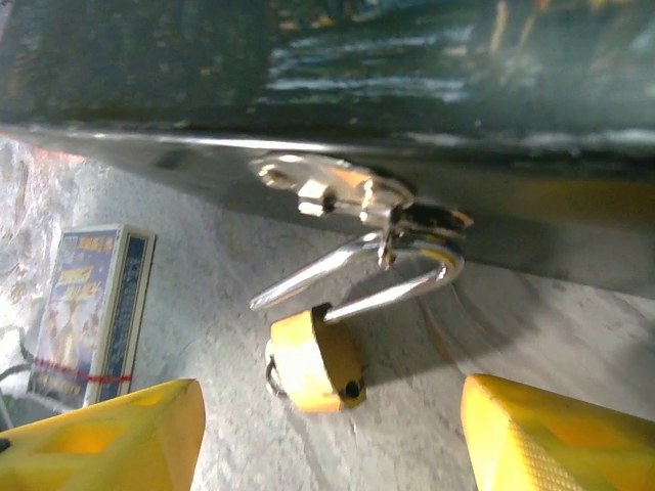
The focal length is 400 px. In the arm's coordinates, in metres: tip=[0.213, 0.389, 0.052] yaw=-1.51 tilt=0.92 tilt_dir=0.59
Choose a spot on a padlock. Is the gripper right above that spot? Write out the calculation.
Padlock: pixel (312, 360)
Going straight down, the gripper lands at: (392, 391)
Offset right in the picture ≈ -0.013 m
Offset up in the picture ≈ 0.010 m
Picture right, in the arm's axes = (cos(yaw), sin(yaw)) = (cos(-1.51), sin(-1.51)) = (0.061, -0.998)
Picture up, in the arm's axes = (-sin(yaw), cos(yaw)) = (0.998, 0.061)
Move = offset right · picture right + offset up · picture up = -0.013 · (0.061, -0.998) + 0.010 · (0.998, 0.061) = (0.009, 0.014) m
New position = tip + move = (0.213, 0.389) + (0.009, 0.014) = (0.222, 0.403) m
Distance to move = √(0.009² + 0.014²) = 0.017 m
Lined up (within 0.02 m)? 0.017 < 0.02, so yes
